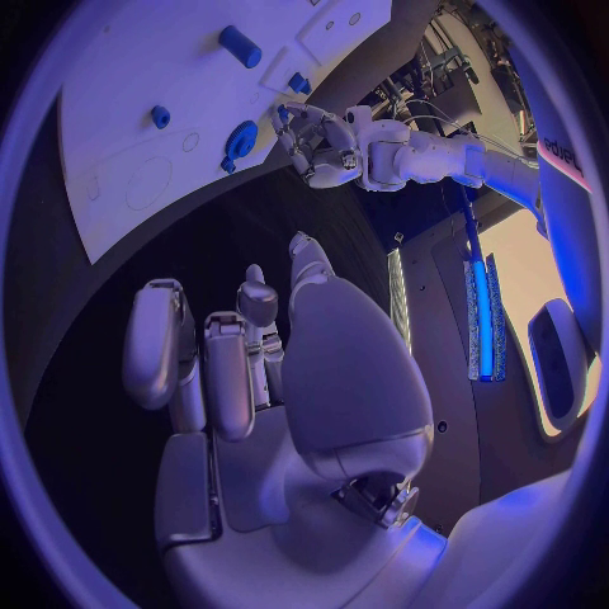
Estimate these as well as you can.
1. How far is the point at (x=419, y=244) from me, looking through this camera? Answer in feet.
8.5 ft
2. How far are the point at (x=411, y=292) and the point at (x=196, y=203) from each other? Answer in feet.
9.0 ft
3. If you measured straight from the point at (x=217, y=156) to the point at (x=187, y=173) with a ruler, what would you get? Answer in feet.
0.2 ft
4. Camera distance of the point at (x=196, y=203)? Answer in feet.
1.0 ft
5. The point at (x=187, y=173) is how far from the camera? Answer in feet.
0.6 ft
